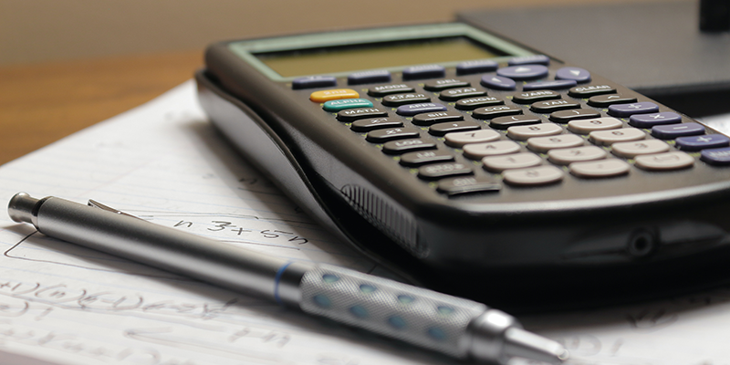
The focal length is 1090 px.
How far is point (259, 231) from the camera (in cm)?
22.3
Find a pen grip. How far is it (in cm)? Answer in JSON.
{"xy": [391, 308], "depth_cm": 17.9}
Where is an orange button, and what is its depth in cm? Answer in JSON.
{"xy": [333, 95], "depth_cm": 23.6}
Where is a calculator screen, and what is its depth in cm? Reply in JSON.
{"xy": [376, 57], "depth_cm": 28.1}
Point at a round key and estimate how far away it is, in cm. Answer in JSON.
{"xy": [599, 168], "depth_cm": 19.1}
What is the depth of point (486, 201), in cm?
18.1
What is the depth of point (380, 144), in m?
0.207
